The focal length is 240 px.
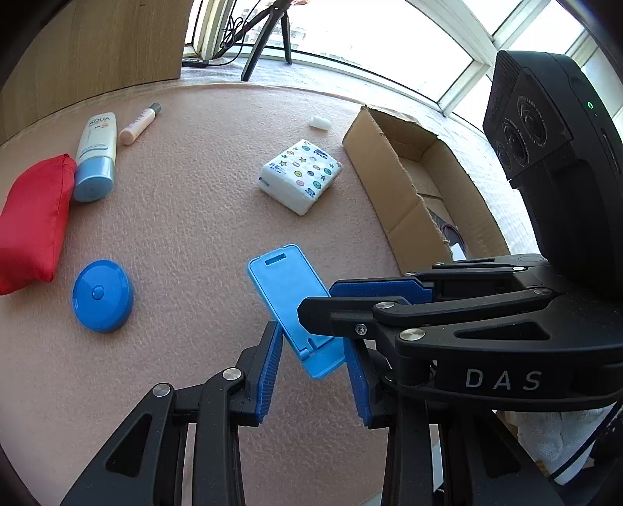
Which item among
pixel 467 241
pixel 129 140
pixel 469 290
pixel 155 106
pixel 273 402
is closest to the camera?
pixel 469 290

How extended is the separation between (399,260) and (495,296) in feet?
0.552

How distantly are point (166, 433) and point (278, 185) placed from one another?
0.189 metres

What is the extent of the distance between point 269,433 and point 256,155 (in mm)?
251

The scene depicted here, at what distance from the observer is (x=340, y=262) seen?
0.209 m

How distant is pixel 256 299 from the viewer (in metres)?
0.167

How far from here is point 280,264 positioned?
0.462 ft

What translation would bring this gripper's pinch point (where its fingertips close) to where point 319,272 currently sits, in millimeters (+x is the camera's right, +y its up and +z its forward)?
(5, 29, 66)

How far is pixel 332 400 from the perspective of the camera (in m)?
0.154

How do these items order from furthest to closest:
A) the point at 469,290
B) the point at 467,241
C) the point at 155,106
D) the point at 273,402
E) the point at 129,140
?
1. the point at 467,241
2. the point at 155,106
3. the point at 129,140
4. the point at 273,402
5. the point at 469,290

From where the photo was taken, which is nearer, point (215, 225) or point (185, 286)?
point (185, 286)

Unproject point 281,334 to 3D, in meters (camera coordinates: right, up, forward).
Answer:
(-0.016, -0.036, 0.119)

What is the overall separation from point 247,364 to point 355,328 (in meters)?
0.045

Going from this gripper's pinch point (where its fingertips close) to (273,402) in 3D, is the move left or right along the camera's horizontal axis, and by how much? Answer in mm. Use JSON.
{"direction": "left", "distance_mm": 26}

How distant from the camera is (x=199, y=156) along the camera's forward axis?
0.203 meters

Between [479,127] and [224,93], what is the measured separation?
1.453 m

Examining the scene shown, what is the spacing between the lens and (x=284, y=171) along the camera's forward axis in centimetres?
19.3

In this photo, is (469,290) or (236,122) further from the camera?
(236,122)

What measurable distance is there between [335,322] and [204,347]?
95 millimetres

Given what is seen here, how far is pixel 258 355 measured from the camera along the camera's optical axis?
0.292 feet

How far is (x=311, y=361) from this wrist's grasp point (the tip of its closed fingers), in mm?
20

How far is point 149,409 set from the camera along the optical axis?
0.169ft

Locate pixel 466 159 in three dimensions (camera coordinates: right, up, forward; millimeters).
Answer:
(462, 318, 562)

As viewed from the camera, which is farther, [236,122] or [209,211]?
[236,122]

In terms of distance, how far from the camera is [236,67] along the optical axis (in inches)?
12.80

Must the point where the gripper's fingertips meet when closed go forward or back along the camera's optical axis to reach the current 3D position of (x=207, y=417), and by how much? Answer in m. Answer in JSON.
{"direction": "back", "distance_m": 0.076}

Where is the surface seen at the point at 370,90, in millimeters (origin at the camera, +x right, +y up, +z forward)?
(154, 466, 502)
